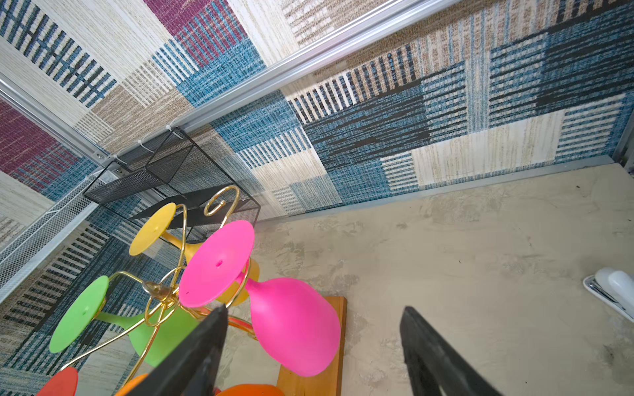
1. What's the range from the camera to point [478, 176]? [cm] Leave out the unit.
51.9
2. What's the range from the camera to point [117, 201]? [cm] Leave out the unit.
72.8
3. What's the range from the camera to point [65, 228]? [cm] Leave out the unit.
54.7
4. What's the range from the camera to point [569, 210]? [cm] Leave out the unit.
38.7
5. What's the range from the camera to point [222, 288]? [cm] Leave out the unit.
16.4
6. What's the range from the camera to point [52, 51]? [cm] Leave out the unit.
47.0
